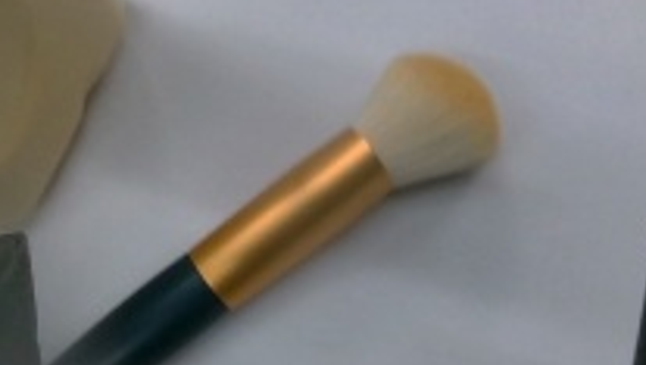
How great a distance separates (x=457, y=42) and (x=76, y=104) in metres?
0.10

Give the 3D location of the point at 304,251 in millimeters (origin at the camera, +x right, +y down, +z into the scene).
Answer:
(-4, 16, 153)

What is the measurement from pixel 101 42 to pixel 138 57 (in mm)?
16

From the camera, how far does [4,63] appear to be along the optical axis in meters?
0.13

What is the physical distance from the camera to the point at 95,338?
0.476 feet

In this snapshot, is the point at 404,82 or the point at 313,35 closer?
the point at 404,82

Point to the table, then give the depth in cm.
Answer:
[522, 341], 15.4 cm

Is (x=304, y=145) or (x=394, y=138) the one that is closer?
(x=394, y=138)

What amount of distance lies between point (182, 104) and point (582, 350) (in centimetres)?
11.3

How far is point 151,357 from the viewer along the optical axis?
146mm

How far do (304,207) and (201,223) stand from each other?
0.104ft

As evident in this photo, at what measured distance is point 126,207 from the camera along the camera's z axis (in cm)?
16.8

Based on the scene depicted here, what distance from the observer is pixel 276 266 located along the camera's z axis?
0.15 meters

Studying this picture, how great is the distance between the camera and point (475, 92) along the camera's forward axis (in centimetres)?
15.1

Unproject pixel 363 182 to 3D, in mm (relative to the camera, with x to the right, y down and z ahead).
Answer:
(9, 0, 150)

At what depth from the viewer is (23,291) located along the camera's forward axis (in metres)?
0.09

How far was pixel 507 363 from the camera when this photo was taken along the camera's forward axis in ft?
0.50
